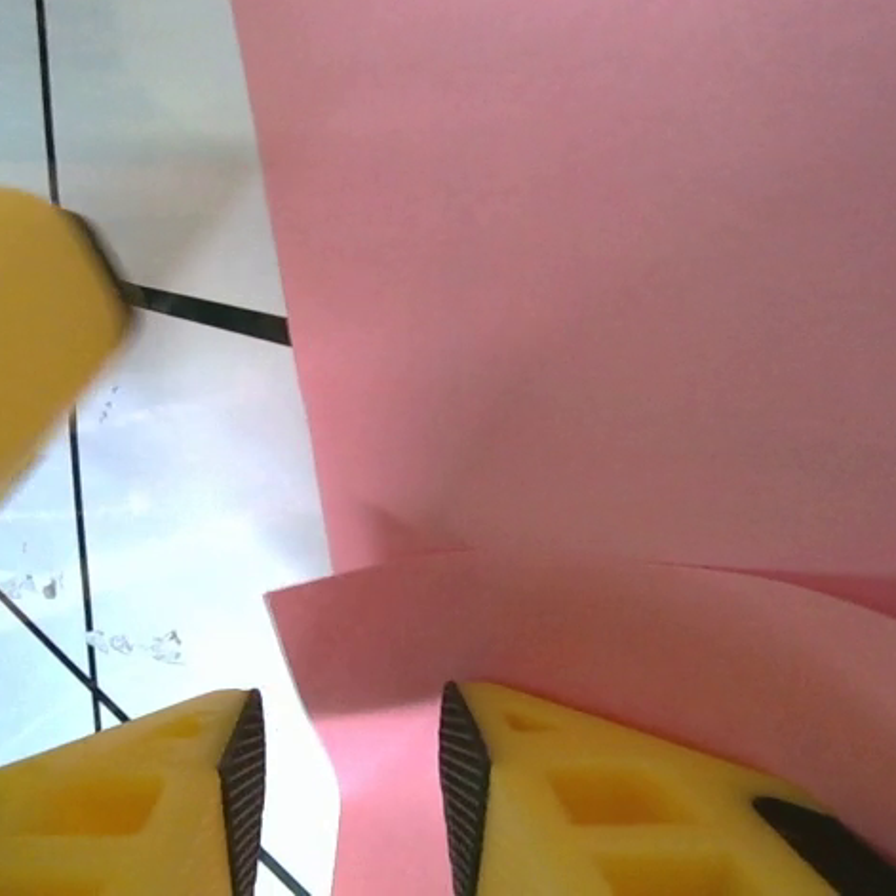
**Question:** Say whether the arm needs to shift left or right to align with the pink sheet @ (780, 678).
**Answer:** Going by the photo, right.

